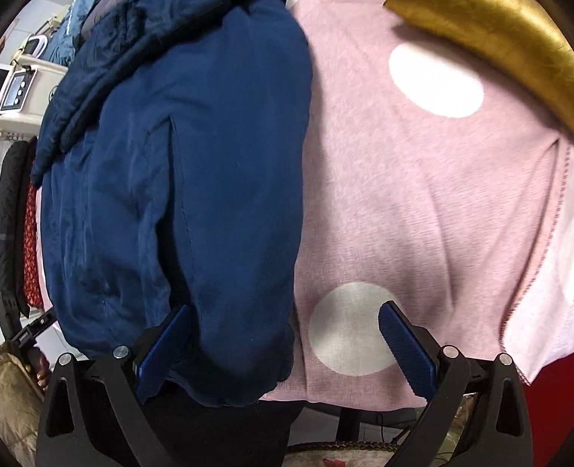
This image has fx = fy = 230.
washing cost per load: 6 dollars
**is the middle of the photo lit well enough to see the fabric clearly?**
yes, the fabric in the middle is well lit and easy to see.

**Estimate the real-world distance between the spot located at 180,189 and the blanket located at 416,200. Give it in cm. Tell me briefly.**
About 14.2 centimeters, straight-line.

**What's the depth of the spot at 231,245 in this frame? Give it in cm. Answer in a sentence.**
Its depth is about 10.6 centimeters.

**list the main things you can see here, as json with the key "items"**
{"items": ["navy blue garment", "pink dotted fabric", "gold-yellow fabric", "red fabric", "gripper fingers"]}

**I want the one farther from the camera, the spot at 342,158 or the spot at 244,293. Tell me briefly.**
The spot at 342,158, I'd say.

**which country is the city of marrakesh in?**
marrakesh is in morocco.

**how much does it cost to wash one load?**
6 dollars

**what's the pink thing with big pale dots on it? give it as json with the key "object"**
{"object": "polka dot fabric"}

